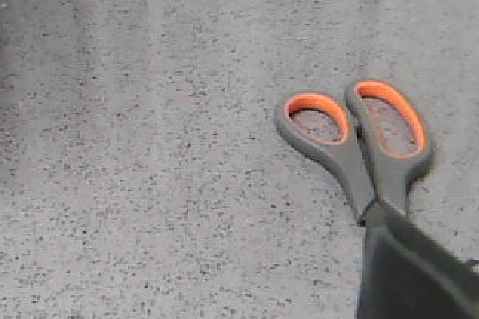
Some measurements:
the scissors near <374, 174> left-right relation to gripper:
right
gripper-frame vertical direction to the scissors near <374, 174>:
down
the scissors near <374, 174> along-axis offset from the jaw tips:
21.6 cm
